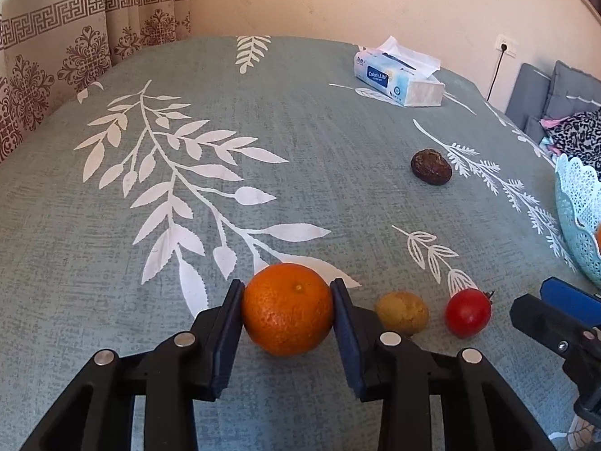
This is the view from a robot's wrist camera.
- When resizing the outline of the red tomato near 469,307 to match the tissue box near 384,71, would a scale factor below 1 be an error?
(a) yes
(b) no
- a
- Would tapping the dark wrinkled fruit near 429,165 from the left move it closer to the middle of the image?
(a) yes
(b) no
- b
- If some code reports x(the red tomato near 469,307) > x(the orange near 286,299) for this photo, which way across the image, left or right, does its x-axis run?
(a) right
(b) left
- a
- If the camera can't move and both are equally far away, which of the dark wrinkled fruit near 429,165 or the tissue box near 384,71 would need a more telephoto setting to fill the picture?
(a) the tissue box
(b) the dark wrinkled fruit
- b
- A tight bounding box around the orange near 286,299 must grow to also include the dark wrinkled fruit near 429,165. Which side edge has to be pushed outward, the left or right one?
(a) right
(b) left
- a
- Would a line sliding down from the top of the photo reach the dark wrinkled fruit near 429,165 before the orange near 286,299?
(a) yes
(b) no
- a
